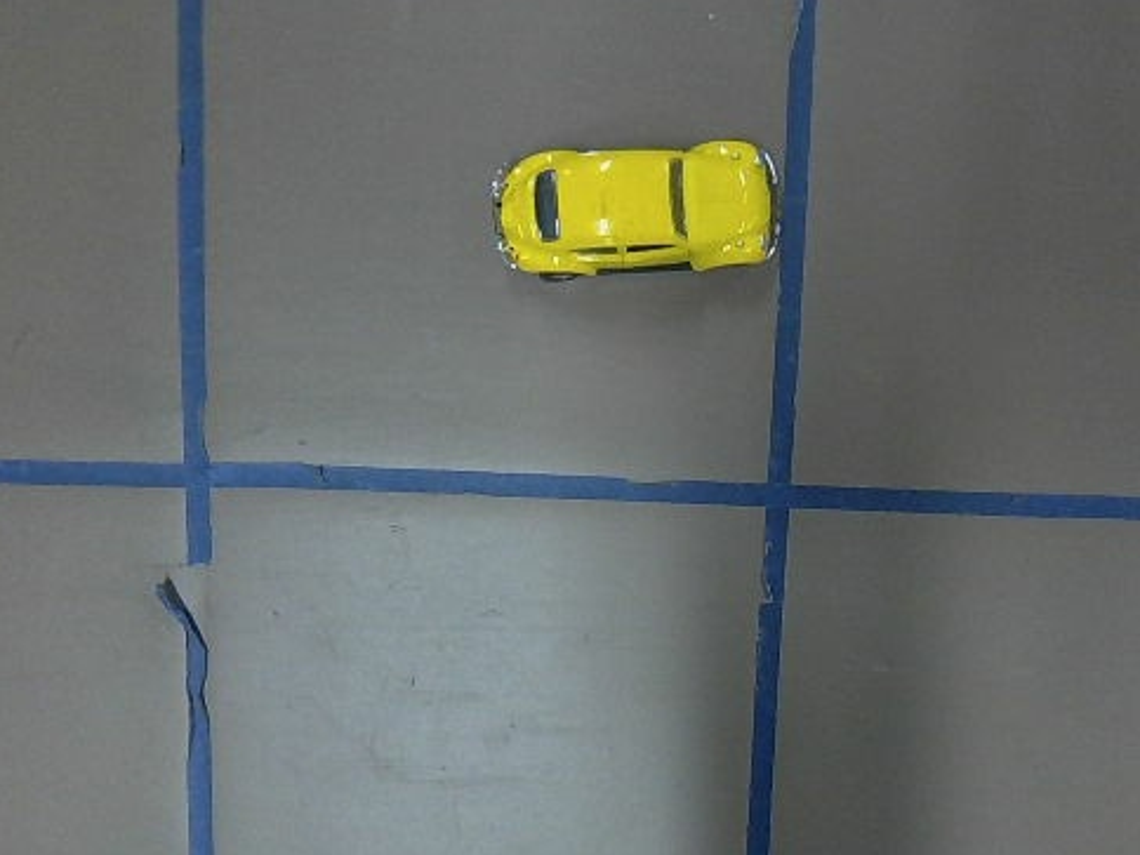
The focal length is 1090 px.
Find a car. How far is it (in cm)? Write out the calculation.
Pixel: (573, 210)
Edges: (493, 217), (778, 204)
Size in the image = √((778 − 493)² + (217 − 204)²) = 285 px
True size ≈ 11.1 cm
Distance from the camera = focal length × true size ÷ size in the image = 1090 × 11.1 ÷ 285 = 42.5 cm
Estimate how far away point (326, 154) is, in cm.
43.4
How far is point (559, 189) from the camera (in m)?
0.41
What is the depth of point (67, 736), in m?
0.46
